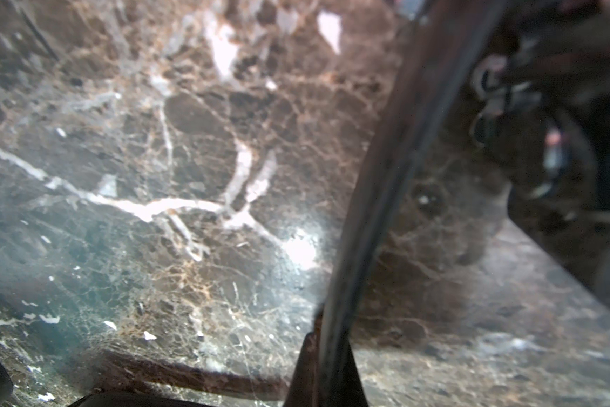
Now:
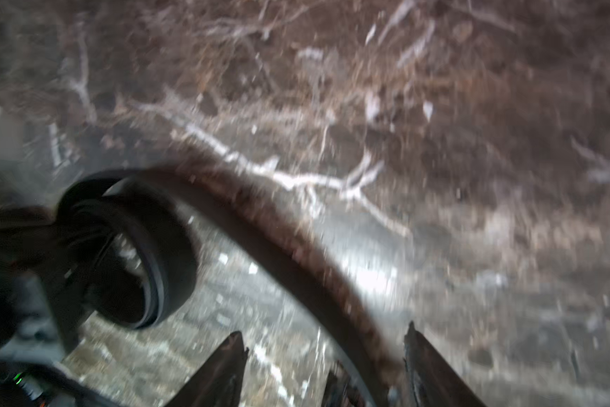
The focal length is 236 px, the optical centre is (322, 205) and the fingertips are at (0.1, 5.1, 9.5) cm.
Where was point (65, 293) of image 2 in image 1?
out of view
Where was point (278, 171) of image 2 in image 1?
[123, 198]
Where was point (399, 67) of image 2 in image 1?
out of view
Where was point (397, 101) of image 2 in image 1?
[266, 23]
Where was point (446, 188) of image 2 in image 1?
[399, 191]
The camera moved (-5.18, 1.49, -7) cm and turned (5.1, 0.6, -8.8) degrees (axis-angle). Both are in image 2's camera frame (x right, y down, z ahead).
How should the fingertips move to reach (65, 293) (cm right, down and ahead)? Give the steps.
In image 1: out of view, so can't triangulate
Depth ≈ 15.2 cm
Right of the camera ≈ -16.7 cm
Down from the camera ≈ 5.3 cm
From the fingertips = (right, down, depth) - fingertips = (-16.7, 5.3, 15.2) - (0.1, 5.1, 9.5) = (-16.8, 0.2, 5.7) cm
Between the fingers? no
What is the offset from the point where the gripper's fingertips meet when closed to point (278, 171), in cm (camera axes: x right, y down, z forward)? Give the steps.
In image 1: (123, 198)
Lens distortion: small
Without the rotation = (123, 198) rotated by (-5.1, -0.6, 8.8) degrees = (121, 188)
Shift in x = 121 - 278 = -157 px
Pixels from centre = 121 - 322 = -201 px
Depth = (focal length * move right - pixels from centre * move ahead) / shift = (236 * (-5.18) - (-201) * (-7)) / (-157) = (-1222.48 - 1407) / (-157) = -2629.48 / (-157) = 16.7 cm
Right of the camera = (x - centre x) * depth / focal length = (278 - 322) * 16.7 / 236 = -3.1 cm
Down from the camera = (y - centre y) * depth / focal length = (171 - 205) * 16.7 / 236 = -2.4 cm
From the fingertips = (right, down, depth) - fingertips = (-3.1, -2.4, 16.7) - (0.1, 5.1, 9.5) = (-3.2, -7.5, 7.2) cm
Between the fingers? no
